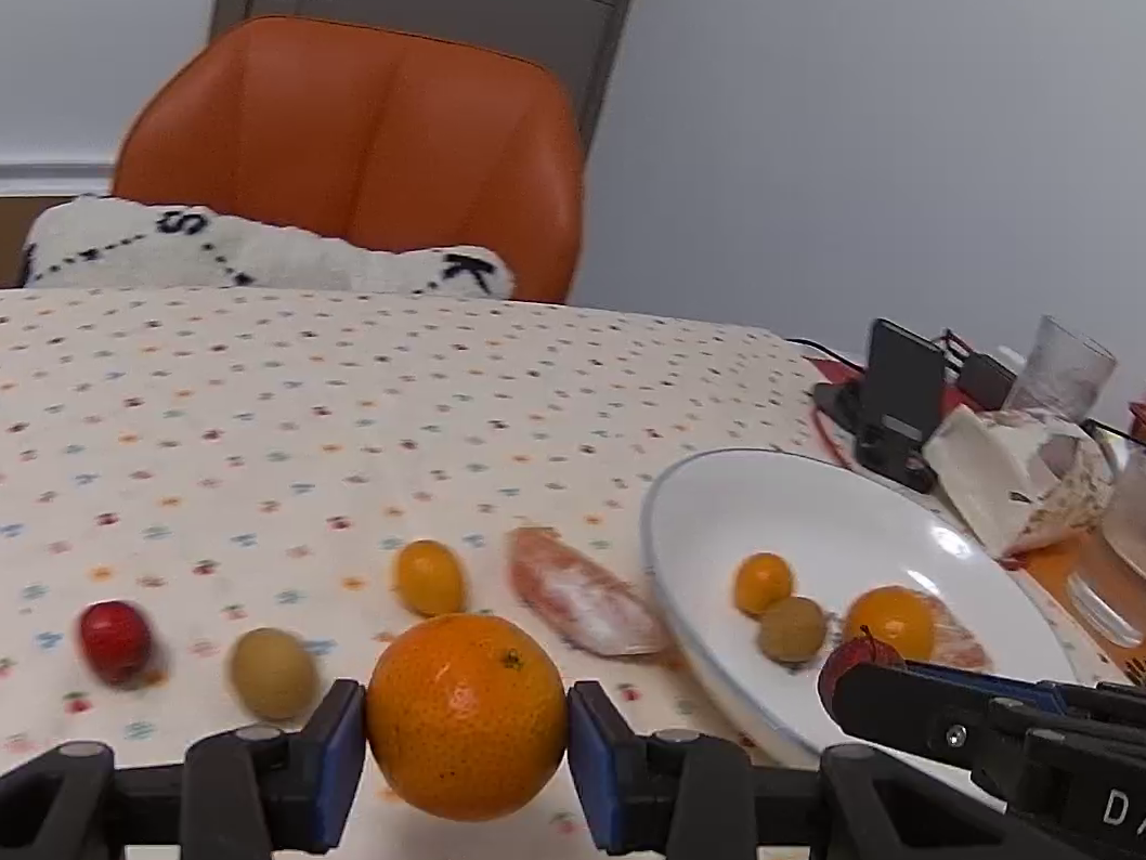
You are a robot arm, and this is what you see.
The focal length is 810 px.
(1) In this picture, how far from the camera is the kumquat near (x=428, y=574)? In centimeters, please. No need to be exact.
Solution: 27 cm
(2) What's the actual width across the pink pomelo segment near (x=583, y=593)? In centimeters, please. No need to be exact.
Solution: 3 cm
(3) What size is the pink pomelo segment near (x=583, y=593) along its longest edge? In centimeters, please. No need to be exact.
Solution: 7 cm
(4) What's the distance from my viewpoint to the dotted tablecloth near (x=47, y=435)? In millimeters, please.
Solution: 311 mm
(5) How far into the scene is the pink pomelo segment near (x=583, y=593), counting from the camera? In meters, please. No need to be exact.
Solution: 0.28 m
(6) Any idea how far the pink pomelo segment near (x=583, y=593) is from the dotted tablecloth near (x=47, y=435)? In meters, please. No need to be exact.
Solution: 0.23 m
